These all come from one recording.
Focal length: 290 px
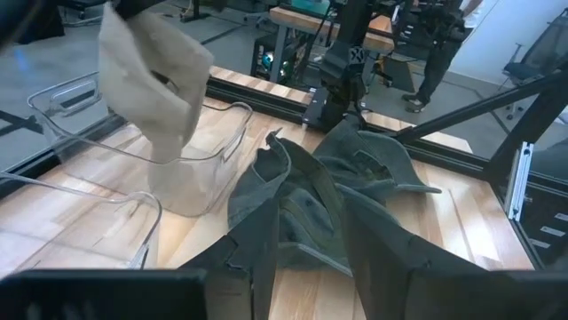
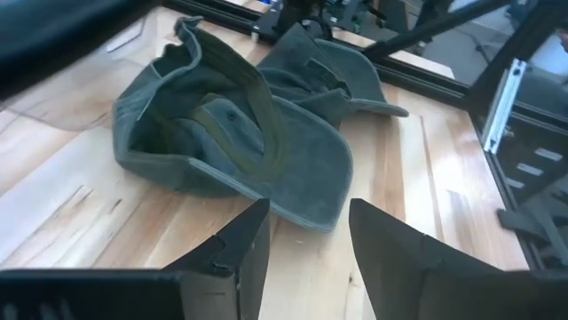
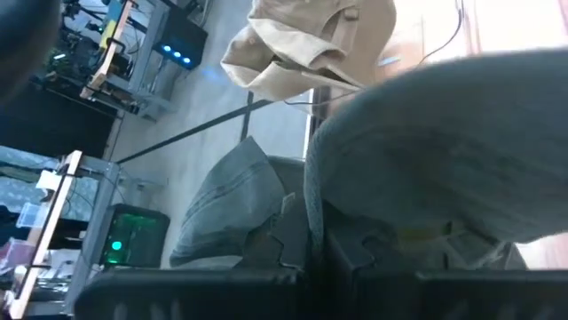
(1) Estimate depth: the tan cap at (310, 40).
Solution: 0.348 m.
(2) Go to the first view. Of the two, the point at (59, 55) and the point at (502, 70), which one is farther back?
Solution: The point at (502, 70).
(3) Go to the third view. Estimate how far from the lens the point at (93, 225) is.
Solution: 2.438 m.
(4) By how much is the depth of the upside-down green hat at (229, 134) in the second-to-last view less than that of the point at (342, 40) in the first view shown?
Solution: 0.225 m.
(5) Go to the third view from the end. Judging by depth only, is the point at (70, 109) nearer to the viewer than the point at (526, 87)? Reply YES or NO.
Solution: YES.
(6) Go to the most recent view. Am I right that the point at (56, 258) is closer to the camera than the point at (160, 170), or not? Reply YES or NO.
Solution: YES.
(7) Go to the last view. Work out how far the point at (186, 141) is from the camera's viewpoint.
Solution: 2.941 m.
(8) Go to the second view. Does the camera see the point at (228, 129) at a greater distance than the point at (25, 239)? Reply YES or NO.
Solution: YES.
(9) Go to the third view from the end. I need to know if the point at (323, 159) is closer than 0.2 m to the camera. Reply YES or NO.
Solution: NO.
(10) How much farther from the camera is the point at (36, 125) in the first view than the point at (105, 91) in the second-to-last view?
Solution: 1.438 m.
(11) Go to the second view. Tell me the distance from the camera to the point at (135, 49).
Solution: 0.419 m.
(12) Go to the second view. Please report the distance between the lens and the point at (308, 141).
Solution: 0.335 m.
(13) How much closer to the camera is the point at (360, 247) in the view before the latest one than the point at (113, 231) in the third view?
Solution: 2.267 m.
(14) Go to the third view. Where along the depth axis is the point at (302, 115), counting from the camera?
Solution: 1.891 m.
